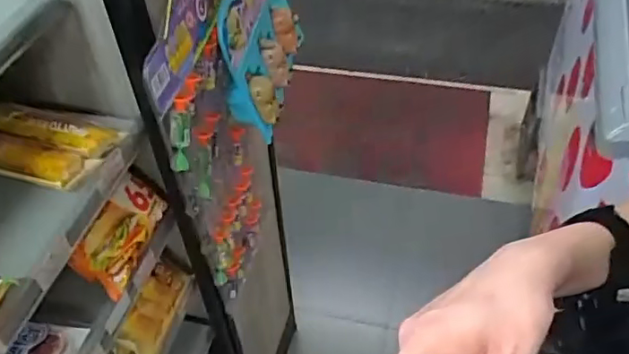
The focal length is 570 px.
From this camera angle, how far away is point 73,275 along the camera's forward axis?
2.398 ft

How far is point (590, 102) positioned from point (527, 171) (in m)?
1.027

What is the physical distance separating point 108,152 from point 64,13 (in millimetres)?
161

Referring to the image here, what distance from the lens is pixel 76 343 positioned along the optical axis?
668 mm

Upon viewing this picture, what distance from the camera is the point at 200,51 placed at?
2.337ft

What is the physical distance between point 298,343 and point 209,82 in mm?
1097

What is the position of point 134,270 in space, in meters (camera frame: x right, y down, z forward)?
(-0.240, 0.125, 0.739)

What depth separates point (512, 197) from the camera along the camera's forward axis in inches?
97.37

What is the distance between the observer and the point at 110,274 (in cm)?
71.7

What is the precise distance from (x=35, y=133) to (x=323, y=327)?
1.246m

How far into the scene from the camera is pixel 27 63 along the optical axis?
2.310 feet

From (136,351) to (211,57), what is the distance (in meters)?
0.449

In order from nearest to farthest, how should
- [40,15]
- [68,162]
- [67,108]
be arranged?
[40,15], [68,162], [67,108]

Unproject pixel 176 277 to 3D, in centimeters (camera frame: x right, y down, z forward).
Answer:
(-22.8, 16.6, 91.3)

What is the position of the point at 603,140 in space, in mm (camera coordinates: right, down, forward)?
(571, -70, 1173)

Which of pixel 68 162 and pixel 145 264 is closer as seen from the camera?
pixel 68 162

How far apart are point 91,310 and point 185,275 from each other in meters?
0.203

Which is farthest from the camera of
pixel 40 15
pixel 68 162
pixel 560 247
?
pixel 68 162

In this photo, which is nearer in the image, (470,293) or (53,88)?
(470,293)

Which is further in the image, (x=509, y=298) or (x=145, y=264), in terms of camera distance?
(x=145, y=264)

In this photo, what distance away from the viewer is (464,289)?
0.365m

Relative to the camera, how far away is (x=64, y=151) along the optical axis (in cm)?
64.7

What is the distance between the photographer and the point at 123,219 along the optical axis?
2.334 ft
